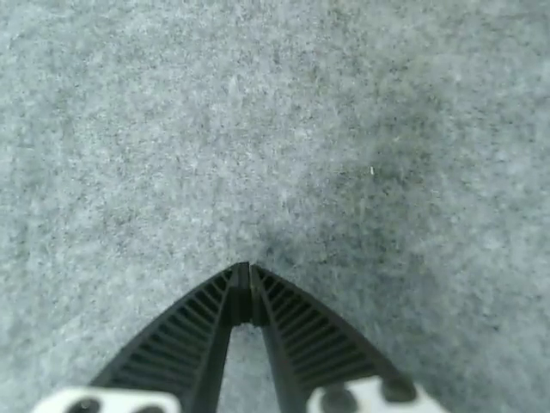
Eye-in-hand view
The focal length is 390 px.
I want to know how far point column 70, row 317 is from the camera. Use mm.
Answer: 155 mm
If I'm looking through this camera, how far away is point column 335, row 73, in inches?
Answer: 7.0 in
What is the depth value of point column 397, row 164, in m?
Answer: 0.165 m
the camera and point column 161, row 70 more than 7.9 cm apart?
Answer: Yes
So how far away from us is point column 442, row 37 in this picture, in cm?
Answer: 17.9 cm
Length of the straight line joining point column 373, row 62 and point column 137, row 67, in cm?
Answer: 11.0 cm
